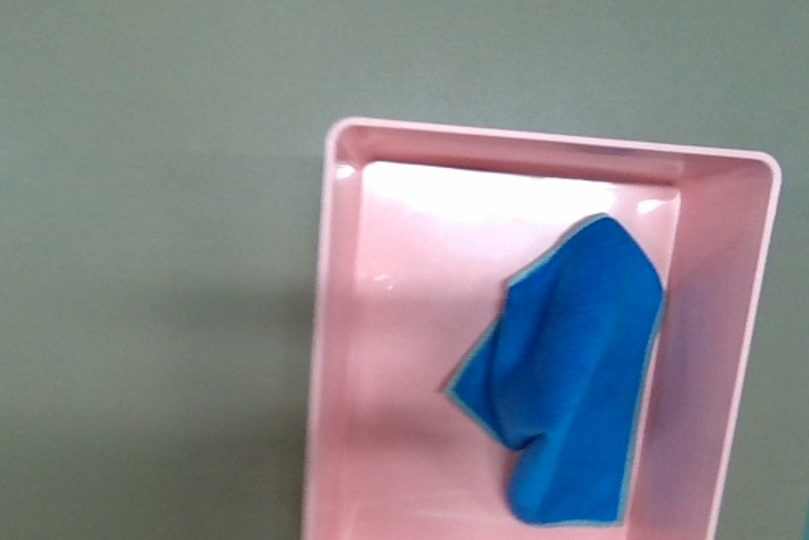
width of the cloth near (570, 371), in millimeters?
129 millimeters, roughly.
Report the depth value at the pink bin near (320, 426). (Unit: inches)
About 14.6 inches.
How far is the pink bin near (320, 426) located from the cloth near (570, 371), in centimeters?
The distance is about 15.9 centimeters.
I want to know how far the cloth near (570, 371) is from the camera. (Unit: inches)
About 15.1 inches.
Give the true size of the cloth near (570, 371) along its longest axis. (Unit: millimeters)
Roughly 216 millimeters.
